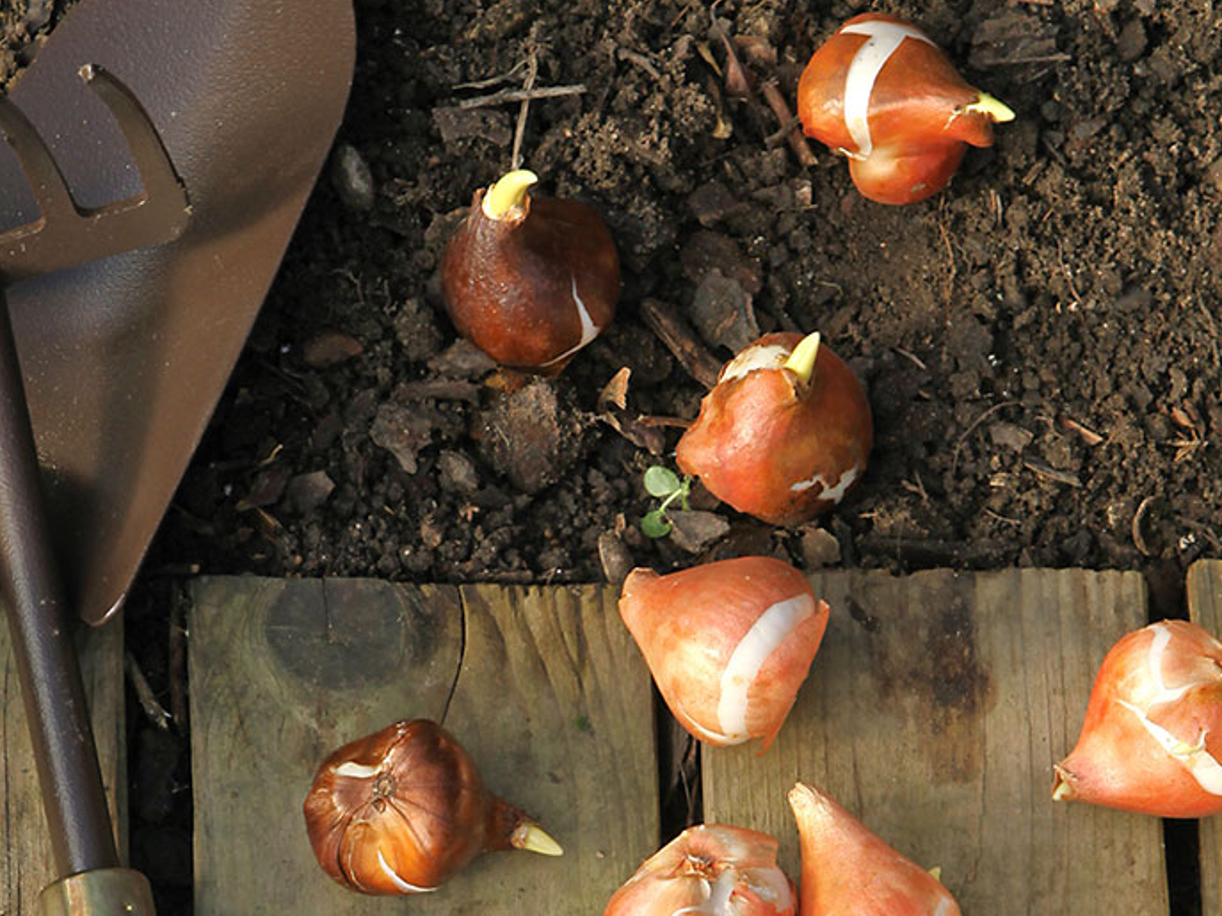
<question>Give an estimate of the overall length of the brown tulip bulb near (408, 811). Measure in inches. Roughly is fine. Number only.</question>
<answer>2</answer>
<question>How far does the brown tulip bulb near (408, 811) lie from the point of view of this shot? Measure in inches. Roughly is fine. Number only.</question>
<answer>20</answer>
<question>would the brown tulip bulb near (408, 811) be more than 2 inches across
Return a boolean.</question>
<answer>False</answer>
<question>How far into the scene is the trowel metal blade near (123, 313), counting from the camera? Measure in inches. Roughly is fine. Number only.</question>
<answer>22</answer>
